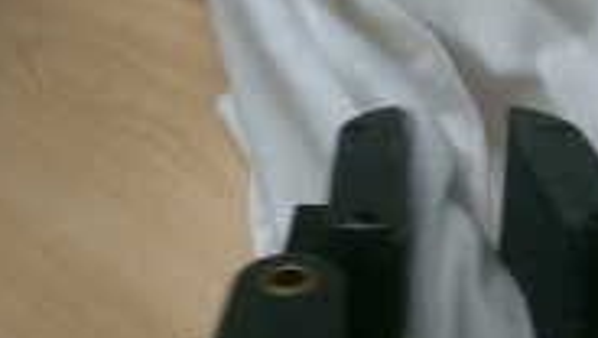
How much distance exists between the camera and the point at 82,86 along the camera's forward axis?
8.95 inches

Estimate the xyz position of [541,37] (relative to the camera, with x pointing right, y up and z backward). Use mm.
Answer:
(60, 32, -166)

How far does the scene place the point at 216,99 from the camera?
0.678ft

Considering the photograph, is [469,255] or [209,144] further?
[209,144]

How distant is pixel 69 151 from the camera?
0.704 ft

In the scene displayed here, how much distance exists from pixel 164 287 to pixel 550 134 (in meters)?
0.113

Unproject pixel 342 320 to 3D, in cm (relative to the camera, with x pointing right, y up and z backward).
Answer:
(0.4, -1.4, -6.5)

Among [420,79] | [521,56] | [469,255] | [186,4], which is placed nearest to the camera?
[469,255]

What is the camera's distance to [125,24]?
0.237 m

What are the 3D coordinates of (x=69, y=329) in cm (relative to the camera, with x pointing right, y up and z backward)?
(-5.4, -3.8, -18.2)

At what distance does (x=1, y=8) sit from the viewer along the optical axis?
262 mm

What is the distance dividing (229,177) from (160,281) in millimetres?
31

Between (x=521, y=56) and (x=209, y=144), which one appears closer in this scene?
(x=521, y=56)

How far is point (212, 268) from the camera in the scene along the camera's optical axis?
0.178 m

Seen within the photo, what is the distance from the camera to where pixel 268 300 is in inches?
2.68

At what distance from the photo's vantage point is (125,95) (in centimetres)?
21.9

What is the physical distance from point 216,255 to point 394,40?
7.0 cm

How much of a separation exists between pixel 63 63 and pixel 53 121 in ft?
0.077

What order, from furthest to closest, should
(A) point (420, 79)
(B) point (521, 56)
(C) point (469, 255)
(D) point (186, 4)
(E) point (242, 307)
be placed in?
(D) point (186, 4) → (B) point (521, 56) → (A) point (420, 79) → (C) point (469, 255) → (E) point (242, 307)

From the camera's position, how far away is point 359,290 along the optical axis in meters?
0.076

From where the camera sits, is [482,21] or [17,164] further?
[17,164]

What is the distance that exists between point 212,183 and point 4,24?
4.57 inches
